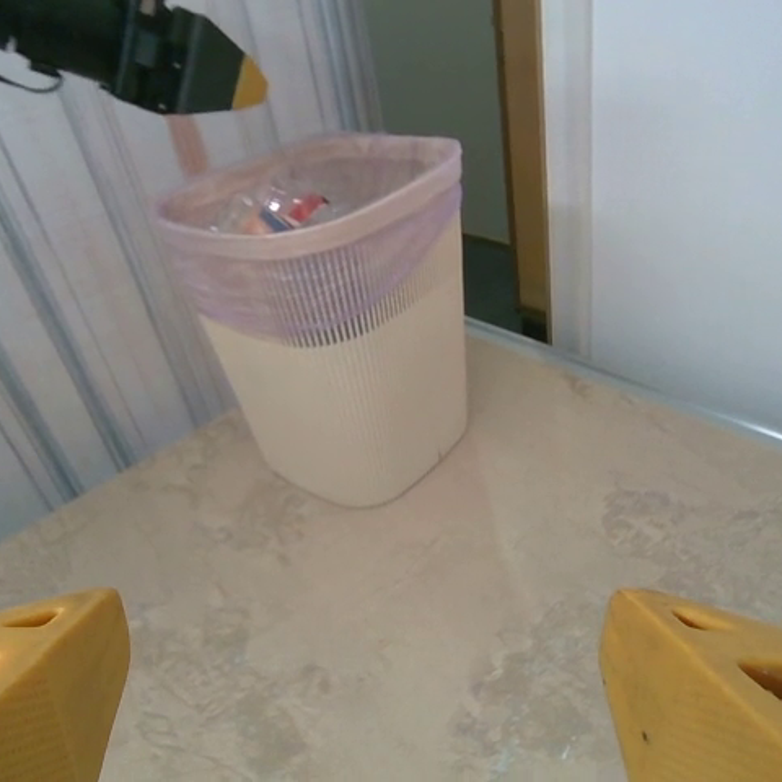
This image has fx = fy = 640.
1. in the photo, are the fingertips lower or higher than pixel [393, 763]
higher
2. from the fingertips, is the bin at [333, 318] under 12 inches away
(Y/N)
N
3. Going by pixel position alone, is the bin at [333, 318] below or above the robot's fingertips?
above
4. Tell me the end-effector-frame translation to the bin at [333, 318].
1.1 inches left, 4.3 inches down and 16.4 inches forward
